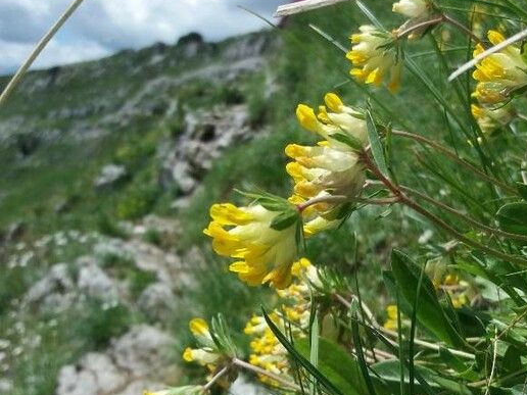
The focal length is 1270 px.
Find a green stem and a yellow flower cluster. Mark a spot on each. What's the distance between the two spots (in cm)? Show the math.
Green stem: pixel (439, 220), depth: about 40.6 cm
Yellow flower cluster: pixel (328, 161), depth: about 40.5 cm
Offset in the image plane: about 4.0 cm
Depth offset = 40.6 - 40.5 = 0.1 cm
Total distance = sqrt(offset in the image plane^2 + depth offset^2) = sqrt(4.0^2 + 0.1^2) = 4.0 cm
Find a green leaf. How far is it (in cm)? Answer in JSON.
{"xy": [424, 299], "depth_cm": 45.1}
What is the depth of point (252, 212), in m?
0.408
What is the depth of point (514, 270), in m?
0.455
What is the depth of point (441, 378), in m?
0.456
